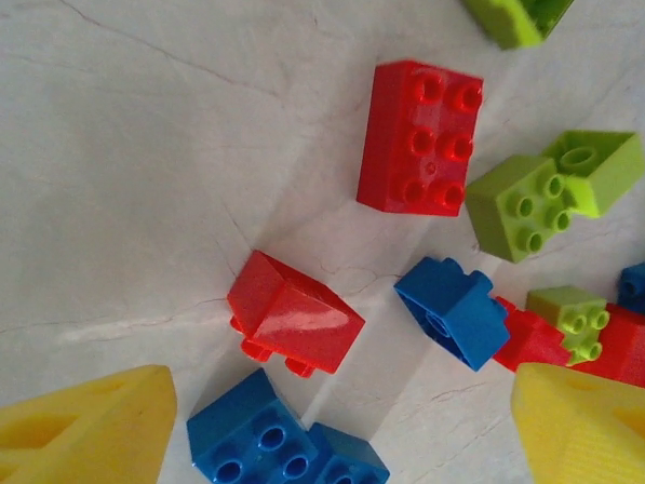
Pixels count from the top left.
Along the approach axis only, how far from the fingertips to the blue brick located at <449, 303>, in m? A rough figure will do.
0.05 m forward.
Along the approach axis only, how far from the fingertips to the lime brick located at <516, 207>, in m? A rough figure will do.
0.07 m forward.
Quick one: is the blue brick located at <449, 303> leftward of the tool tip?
Nope.
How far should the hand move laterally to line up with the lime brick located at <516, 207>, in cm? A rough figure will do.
Best guess: 6 cm to the right.
